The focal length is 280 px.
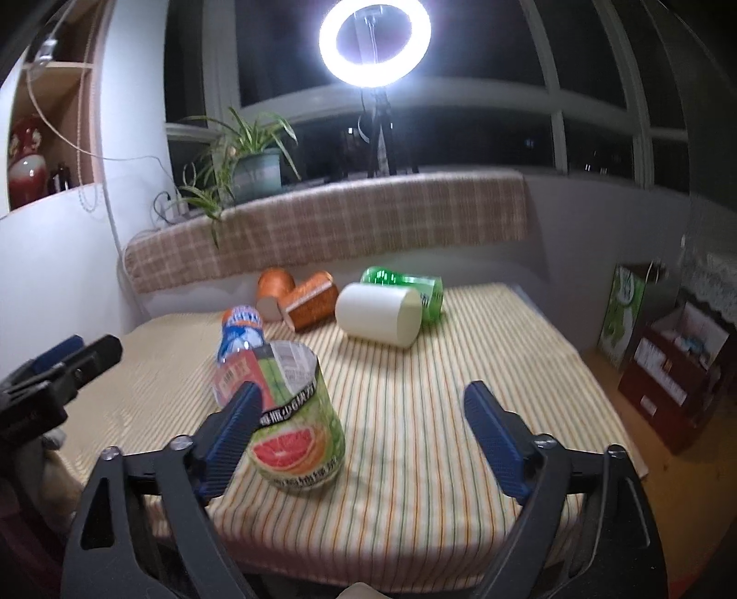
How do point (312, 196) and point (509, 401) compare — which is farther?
point (312, 196)

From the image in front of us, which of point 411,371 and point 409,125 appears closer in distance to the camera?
point 411,371

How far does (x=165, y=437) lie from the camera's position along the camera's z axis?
0.248m

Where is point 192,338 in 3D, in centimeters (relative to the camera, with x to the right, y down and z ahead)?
(-31.8, 6.0, 46.0)

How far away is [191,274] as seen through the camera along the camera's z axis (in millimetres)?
566

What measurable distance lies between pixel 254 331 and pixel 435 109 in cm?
124.5

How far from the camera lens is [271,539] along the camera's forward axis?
154 millimetres

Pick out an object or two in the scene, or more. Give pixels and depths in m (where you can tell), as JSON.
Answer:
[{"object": "green bottle", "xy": [415, 282]}, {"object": "plant", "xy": [248, 156], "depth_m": 0.558}, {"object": "checked cushion", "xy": [346, 221], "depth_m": 0.502}, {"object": "ring light", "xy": [376, 41]}, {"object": "striped table", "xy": [438, 392], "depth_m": 0.282}, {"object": "white cup", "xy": [379, 314], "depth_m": 0.338}]

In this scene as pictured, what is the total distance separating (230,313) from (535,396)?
40.4cm

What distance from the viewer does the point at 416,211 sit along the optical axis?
0.488 meters

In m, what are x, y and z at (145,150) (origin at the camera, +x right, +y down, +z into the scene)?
(-0.686, -0.491, 0.595)

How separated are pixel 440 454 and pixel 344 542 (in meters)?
0.110

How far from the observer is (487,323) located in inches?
14.97

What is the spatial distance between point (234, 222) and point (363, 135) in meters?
0.905

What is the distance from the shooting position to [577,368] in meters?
0.255

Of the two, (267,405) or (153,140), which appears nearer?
(267,405)

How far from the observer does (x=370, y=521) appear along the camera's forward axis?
0.165m

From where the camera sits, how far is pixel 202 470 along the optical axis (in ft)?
0.204
